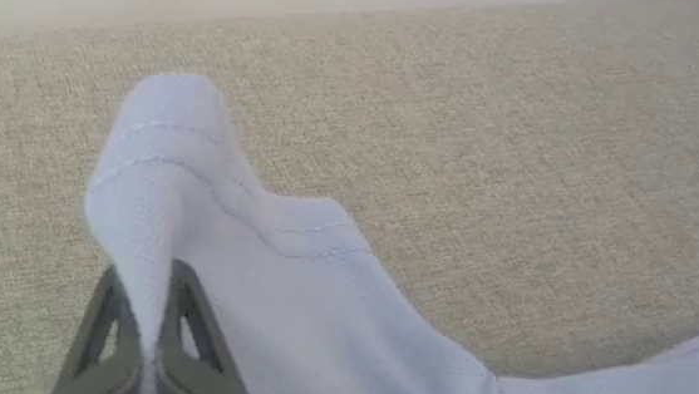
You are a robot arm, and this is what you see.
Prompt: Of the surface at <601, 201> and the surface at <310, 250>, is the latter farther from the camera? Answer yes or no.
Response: no

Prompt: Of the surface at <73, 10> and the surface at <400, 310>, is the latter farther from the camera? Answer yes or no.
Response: no

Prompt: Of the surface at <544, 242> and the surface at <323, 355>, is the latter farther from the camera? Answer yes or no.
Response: no

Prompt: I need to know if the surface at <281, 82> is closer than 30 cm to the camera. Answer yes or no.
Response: yes

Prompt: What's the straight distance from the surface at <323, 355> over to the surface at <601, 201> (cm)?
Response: approximately 13.0 cm

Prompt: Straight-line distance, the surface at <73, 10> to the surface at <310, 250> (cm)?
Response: approximately 26.5 cm

